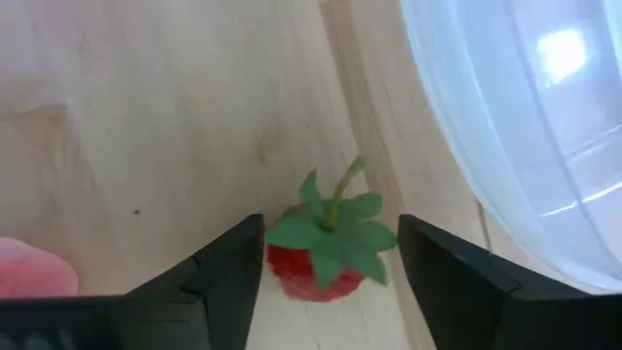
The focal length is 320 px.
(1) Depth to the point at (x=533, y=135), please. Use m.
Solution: 0.128 metres
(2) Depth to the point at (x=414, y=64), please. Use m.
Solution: 0.118 metres
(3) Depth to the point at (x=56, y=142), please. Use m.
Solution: 0.095 metres
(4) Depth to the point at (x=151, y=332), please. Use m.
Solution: 0.040 metres
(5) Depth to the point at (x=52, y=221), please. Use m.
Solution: 0.096 metres
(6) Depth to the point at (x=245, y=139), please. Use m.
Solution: 0.107 metres
